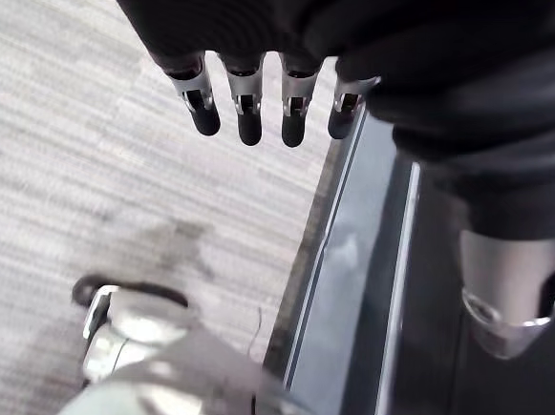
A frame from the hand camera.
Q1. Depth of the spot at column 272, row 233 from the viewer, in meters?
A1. 0.622m

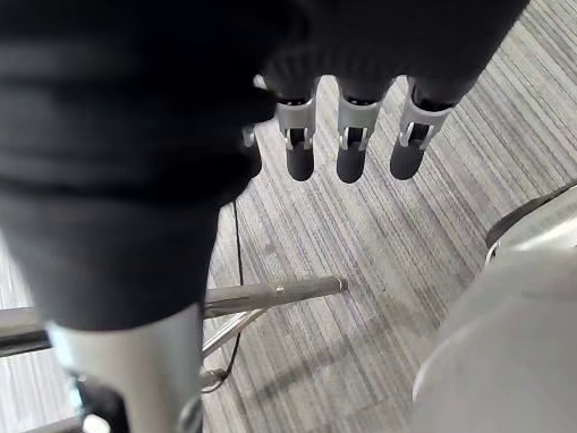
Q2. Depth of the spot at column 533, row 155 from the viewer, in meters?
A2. 0.529m

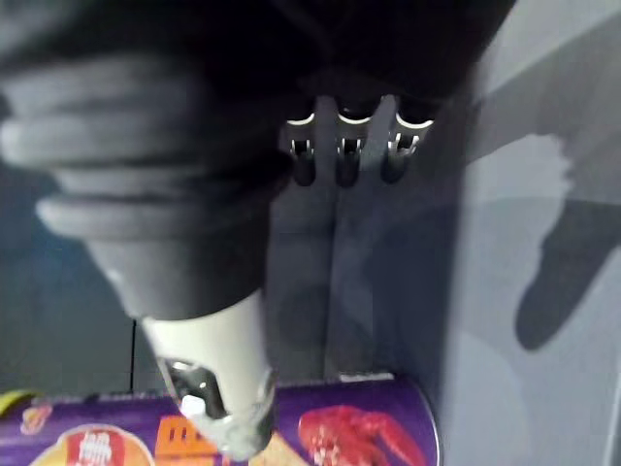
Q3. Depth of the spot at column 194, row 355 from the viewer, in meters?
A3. 0.070m

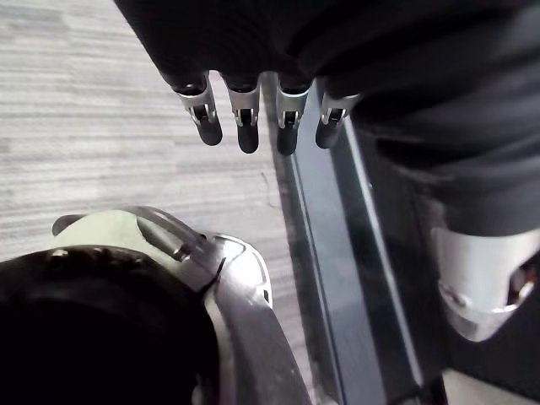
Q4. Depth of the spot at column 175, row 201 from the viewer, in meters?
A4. 0.593m

